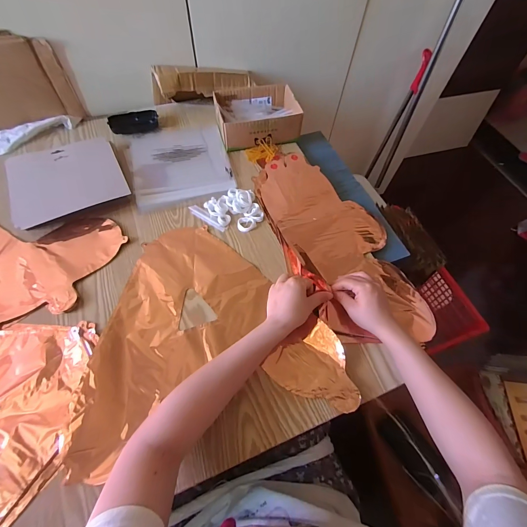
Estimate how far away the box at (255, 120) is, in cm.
67.3
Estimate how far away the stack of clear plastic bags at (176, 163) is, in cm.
64.9
